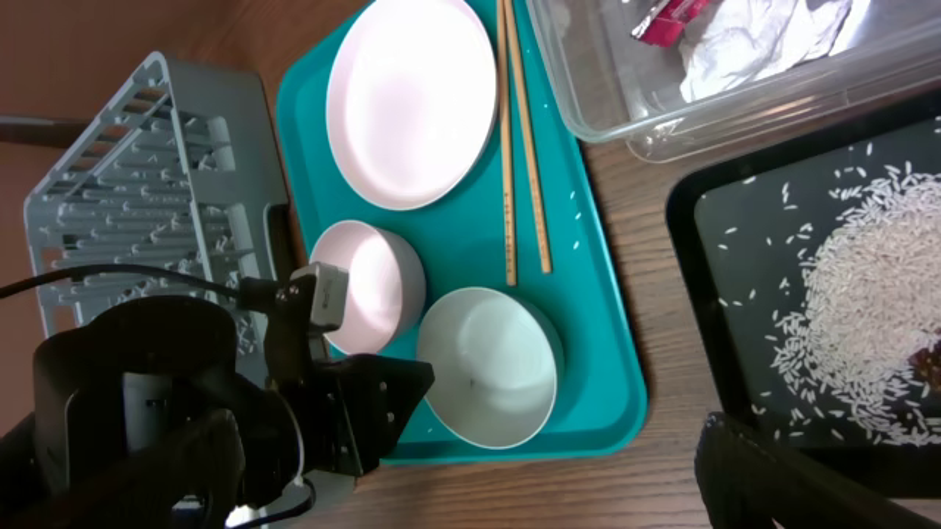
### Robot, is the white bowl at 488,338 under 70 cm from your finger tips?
yes

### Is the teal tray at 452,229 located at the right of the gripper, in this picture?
no

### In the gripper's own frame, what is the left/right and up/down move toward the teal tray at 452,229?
left: 1 cm, down: 7 cm

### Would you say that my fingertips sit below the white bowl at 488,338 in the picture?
yes

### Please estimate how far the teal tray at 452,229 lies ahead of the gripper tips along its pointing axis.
31 cm

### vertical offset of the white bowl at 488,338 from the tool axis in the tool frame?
down: 15 cm

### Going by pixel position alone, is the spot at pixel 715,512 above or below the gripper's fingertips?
below

